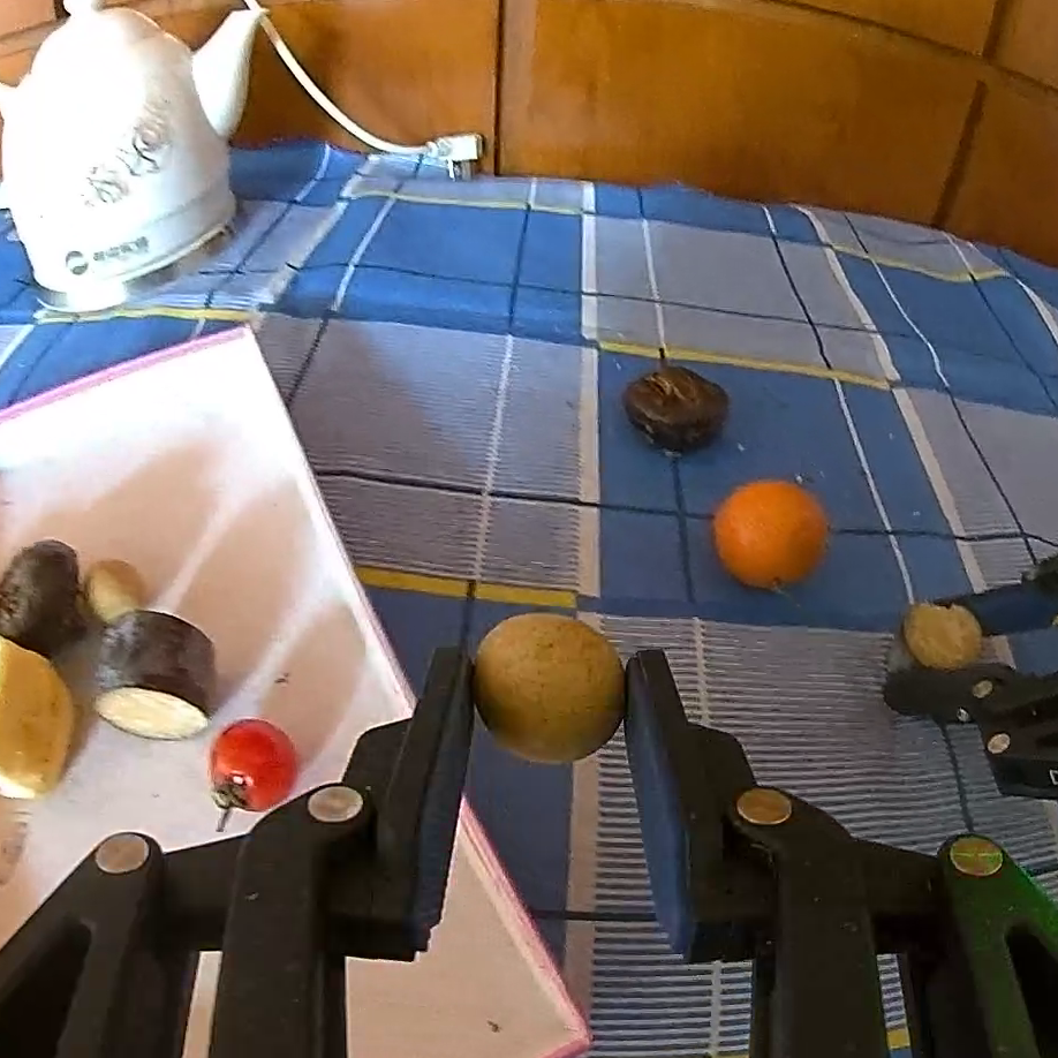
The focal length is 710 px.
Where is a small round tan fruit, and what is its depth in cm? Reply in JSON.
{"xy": [546, 675], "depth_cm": 11.1}
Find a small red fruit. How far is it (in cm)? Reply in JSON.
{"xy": [251, 754], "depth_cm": 17.1}
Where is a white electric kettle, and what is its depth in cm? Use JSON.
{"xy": [118, 123], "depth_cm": 30.4}
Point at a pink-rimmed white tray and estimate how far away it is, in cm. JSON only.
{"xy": [168, 462], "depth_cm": 27.2}
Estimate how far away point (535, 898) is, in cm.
17.2
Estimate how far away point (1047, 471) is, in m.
0.322
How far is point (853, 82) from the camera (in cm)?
45.6
